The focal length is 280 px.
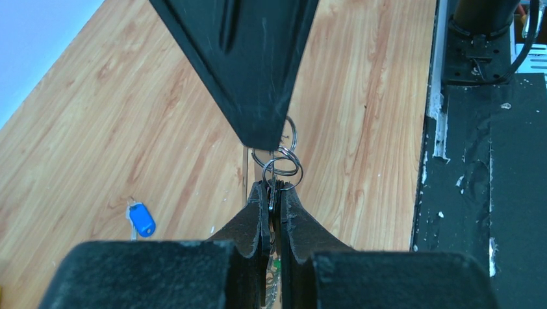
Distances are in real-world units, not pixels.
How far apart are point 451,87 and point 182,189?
36.2 cm

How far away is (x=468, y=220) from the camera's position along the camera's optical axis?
0.266 metres

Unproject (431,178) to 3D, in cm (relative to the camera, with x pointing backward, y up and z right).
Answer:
(-29.6, -2.5, 16.9)

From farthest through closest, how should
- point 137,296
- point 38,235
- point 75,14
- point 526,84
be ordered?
point 75,14
point 38,235
point 526,84
point 137,296

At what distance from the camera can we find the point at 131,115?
45.6cm

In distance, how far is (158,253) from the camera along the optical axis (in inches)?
1.34

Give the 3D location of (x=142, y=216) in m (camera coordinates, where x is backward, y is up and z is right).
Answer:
(-0.356, -0.079, -0.166)

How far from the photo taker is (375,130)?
1.114 feet

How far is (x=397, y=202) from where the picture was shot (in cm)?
29.4

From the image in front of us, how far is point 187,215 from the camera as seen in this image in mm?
347

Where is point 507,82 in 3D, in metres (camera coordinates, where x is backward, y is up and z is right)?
(-0.318, 0.083, 0.271)

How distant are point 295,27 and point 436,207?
270 millimetres

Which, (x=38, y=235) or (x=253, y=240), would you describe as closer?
(x=253, y=240)

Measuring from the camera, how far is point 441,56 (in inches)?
14.35

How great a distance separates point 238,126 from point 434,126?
0.304m

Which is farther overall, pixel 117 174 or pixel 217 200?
pixel 117 174

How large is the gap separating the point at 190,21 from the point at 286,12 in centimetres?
2.8

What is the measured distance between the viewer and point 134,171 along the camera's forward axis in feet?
1.312

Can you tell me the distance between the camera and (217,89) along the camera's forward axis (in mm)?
88

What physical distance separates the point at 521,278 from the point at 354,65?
298 mm

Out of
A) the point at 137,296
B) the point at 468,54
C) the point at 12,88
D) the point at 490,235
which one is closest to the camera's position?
the point at 137,296

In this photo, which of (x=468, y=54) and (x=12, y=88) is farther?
(x=12, y=88)

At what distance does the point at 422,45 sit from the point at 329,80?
137mm
